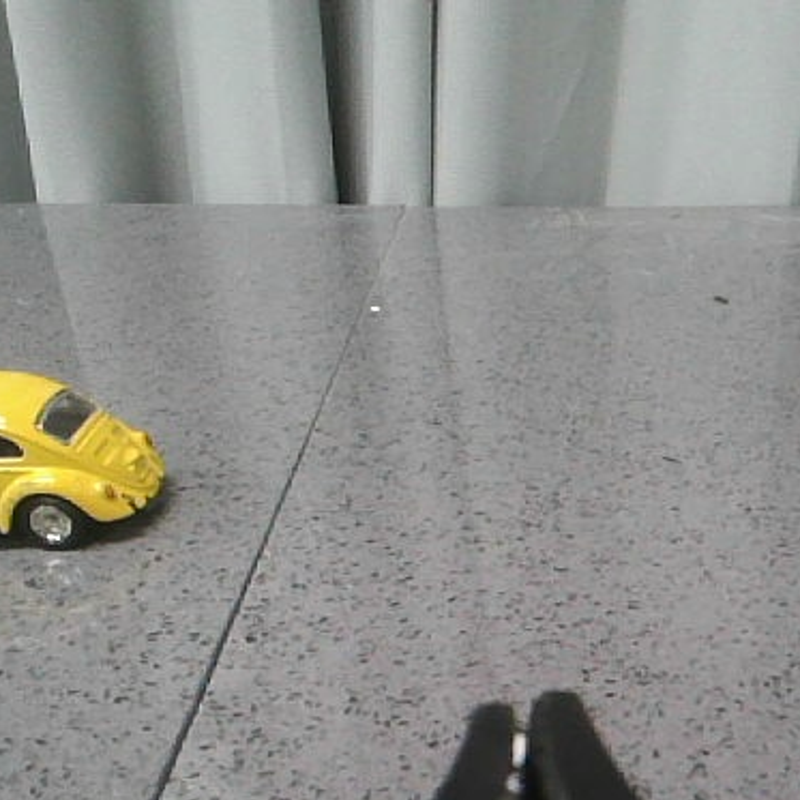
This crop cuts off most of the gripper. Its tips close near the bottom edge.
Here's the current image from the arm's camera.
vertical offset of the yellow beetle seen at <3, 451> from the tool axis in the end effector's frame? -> You'd move 2.2 centimetres down.
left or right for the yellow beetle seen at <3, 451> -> Should be left.
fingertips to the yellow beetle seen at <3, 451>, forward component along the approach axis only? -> 17.8 centimetres or so.
